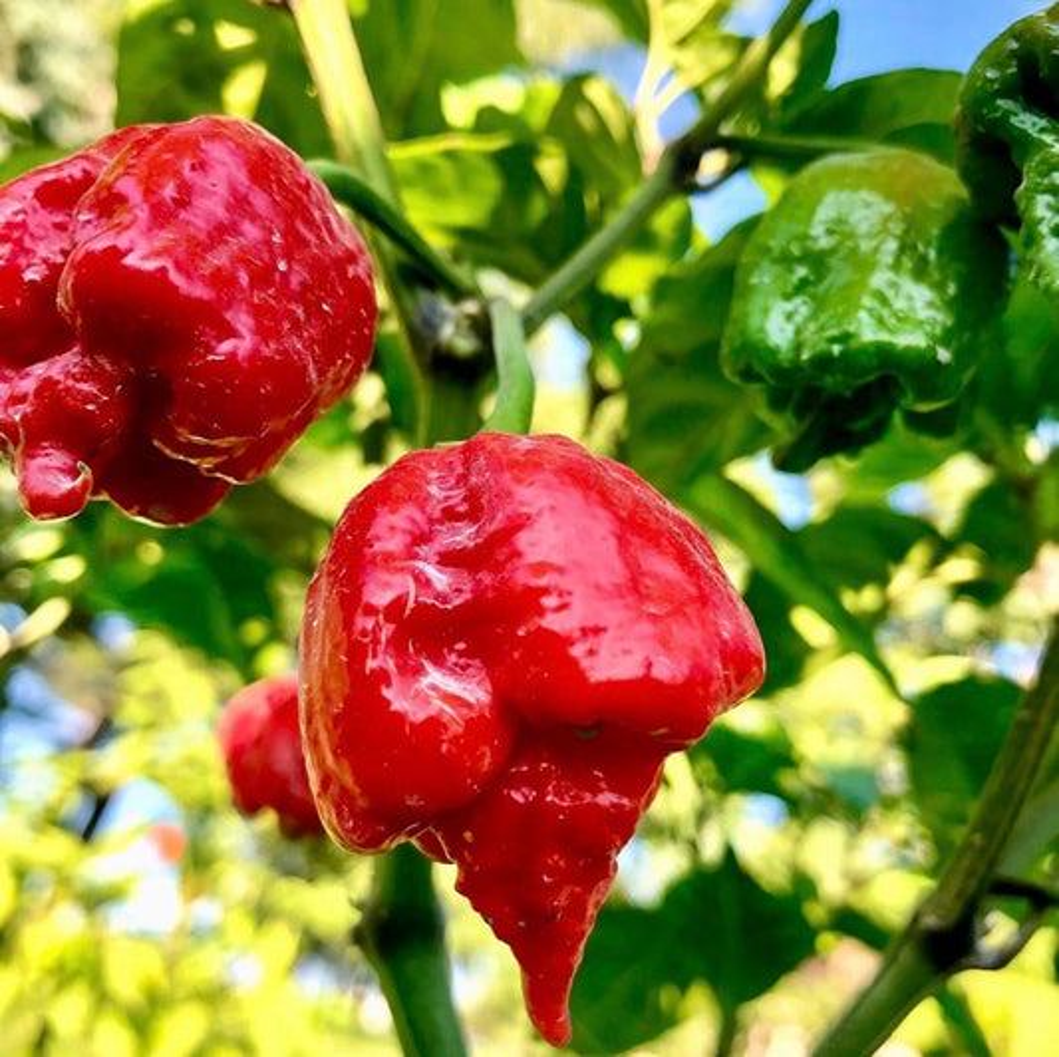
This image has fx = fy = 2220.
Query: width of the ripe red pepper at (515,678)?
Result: Approximately 0.04m.
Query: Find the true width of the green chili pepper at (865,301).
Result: Approximately 0.03m.
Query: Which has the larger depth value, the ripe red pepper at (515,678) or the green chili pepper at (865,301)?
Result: The green chili pepper.
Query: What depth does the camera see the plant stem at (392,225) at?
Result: Approximately 0.26m.
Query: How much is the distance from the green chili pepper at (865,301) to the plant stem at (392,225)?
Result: Approximately 0.06m.
